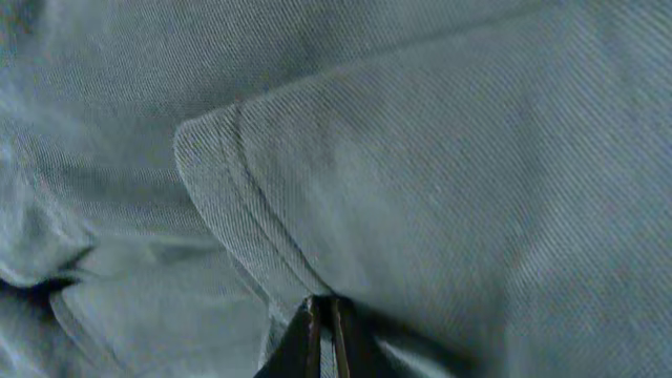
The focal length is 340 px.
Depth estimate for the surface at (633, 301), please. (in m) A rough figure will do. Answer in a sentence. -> The surface at (633, 301) is at a depth of 0.07m.
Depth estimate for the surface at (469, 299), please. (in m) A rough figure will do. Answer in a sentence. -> The surface at (469, 299) is at a depth of 0.08m.
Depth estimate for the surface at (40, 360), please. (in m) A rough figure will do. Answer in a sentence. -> The surface at (40, 360) is at a depth of 0.15m.
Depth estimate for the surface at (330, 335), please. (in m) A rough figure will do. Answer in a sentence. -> The surface at (330, 335) is at a depth of 0.10m.
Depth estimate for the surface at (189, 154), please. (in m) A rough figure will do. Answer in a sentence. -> The surface at (189, 154) is at a depth of 0.10m.
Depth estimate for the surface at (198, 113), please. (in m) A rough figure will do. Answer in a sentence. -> The surface at (198, 113) is at a depth of 0.10m.
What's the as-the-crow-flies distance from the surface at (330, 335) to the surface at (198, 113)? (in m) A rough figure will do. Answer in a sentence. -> The straight-line distance between the surface at (330, 335) and the surface at (198, 113) is 0.07m.
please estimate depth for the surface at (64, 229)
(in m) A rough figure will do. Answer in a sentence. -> Relative to the camera, the surface at (64, 229) sits at a depth of 0.12m.
